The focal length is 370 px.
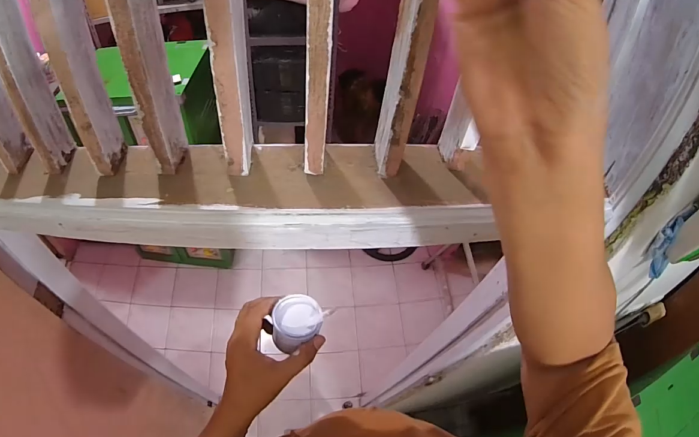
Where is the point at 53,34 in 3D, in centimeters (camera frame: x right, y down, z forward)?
(-20.6, -12.5, 17.2)

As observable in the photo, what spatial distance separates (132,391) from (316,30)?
0.97m

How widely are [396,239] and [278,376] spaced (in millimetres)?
201

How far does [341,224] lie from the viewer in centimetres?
30.8

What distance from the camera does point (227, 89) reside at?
0.24 meters

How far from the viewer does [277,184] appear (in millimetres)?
315

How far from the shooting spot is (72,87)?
0.21 metres

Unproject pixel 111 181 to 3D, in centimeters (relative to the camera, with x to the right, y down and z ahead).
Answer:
(-22.3, -3.0, 29.5)

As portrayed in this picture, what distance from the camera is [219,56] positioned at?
0.722 ft

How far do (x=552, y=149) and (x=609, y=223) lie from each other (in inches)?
13.39

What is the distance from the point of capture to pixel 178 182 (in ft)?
1.00

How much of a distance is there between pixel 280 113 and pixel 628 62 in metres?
1.56

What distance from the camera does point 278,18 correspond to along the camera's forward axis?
1.22 meters

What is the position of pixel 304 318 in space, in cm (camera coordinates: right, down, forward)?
(-4.8, 11.5, 41.1)

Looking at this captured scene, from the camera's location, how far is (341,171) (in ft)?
1.09

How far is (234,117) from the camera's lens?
0.860 feet

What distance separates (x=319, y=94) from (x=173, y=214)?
16.0cm
